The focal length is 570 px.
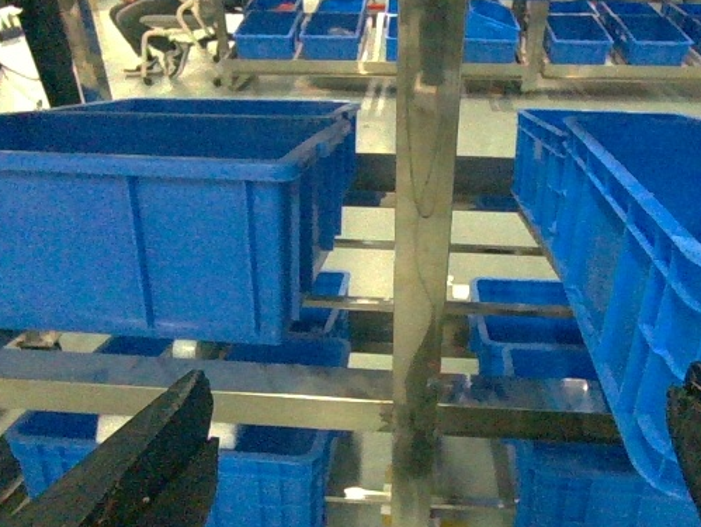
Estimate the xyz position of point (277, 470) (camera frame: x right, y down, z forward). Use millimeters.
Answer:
(-91, 262, 733)

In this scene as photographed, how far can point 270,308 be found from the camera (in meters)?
0.51

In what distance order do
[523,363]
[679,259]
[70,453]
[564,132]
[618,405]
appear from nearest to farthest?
[679,259] < [618,405] < [564,132] < [70,453] < [523,363]

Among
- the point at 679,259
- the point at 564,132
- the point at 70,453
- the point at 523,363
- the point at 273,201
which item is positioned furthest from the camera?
the point at 523,363

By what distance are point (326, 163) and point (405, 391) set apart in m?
0.31

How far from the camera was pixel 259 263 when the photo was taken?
49.8 cm

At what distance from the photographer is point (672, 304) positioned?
0.33m

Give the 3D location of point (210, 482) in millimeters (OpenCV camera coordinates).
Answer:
(-25, 40, 106)

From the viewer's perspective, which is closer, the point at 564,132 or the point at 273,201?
the point at 273,201

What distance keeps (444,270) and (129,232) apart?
275 mm

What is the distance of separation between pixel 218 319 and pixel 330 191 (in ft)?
0.87

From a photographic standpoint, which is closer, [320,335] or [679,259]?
[679,259]

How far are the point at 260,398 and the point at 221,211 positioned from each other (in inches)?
6.27

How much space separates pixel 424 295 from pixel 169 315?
25.0cm

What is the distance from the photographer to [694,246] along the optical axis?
303mm

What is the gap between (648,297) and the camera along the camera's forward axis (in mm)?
360

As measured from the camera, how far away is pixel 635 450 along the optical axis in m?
0.37

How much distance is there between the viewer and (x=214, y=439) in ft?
0.38

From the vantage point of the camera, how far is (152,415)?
88 mm

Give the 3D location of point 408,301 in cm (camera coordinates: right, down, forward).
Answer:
(4.2, 2.8, 41.0)

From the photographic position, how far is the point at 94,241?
50.9 centimetres

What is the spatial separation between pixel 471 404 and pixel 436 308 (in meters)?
0.10

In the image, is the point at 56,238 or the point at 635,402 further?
the point at 56,238
